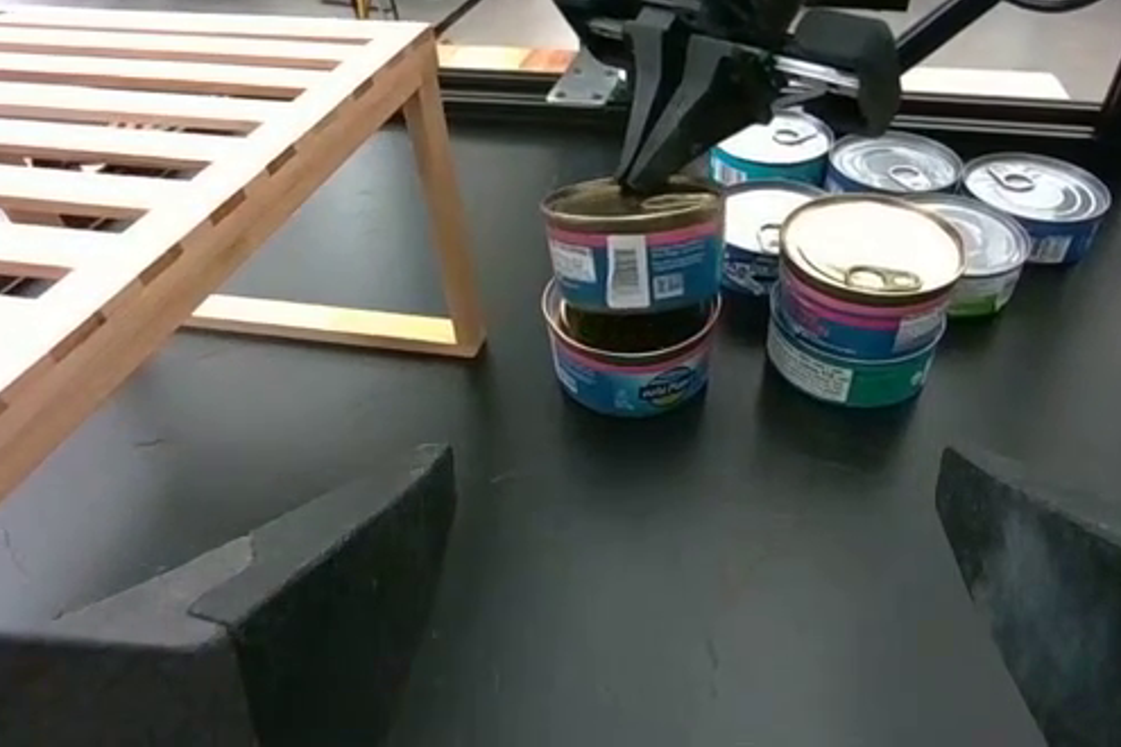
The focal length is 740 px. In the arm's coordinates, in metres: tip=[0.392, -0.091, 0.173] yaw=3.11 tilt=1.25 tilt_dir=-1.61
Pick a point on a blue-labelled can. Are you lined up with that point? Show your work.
Blue-labelled can: pixel (632, 358)
Where the gripper would land if lowered straight down: below the image
Error right in the image ~ -0.008 m
Error up in the image ~ 0.185 m
Image right, in the arm's axes = (cos(yaw), sin(yaw)) = (cos(3.11), sin(3.11)) = (-1.000, 0.032)
Image up, in the arm's axes = (-sin(yaw), cos(yaw)) = (-0.032, -1.000)
Move = error right * image right + error up * image up = -0.008 * (-1.000, 0.032) + 0.185 * (-0.032, -1.000) = (0.002, -0.185) m
Target = tip + move = (0.392, -0.091) + (0.002, -0.185) = (0.394, -0.276) m
Length of the move = sqrt(0.002**2 + (-0.185)**2) = 0.185 m
Lined up (within 0.02 m)? 0.185 >= 0.02, so no
